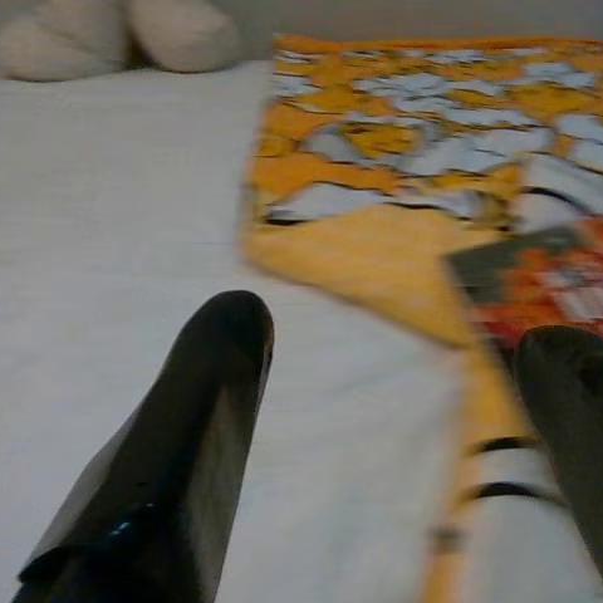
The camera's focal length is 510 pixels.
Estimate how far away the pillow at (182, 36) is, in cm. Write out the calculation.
True size ≈ 18.9 cm
Edges: (136, 36), (238, 36)
Apparent size = 238 - 136 = 102 px
Distance = focal length * true size / apparent size = 510 * 18.9 / 102 = 94.5 cm
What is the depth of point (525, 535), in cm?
20.4
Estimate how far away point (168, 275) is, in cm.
39.0
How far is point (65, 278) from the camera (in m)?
0.391
